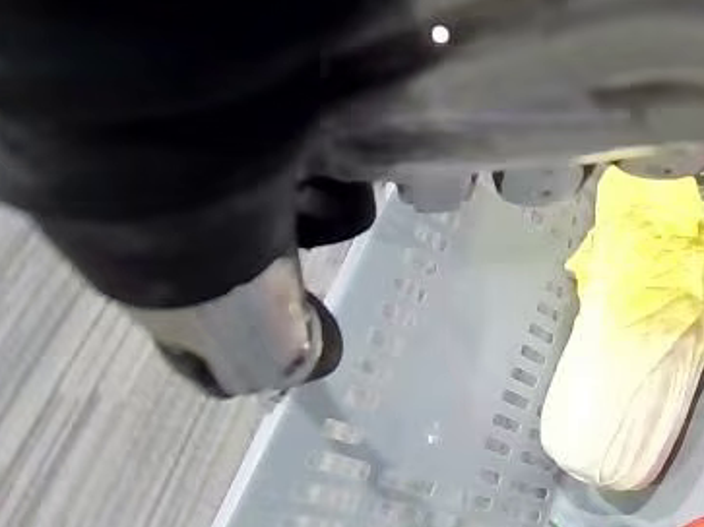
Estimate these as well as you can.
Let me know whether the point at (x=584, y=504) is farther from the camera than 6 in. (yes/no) yes
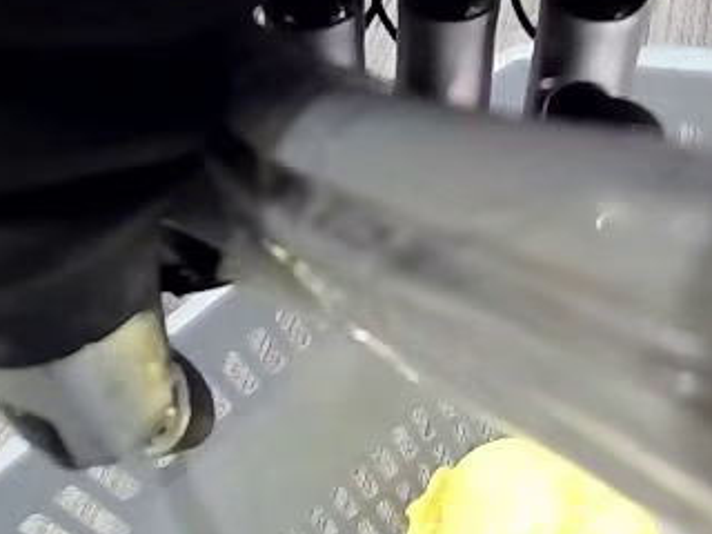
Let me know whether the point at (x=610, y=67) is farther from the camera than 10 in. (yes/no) no
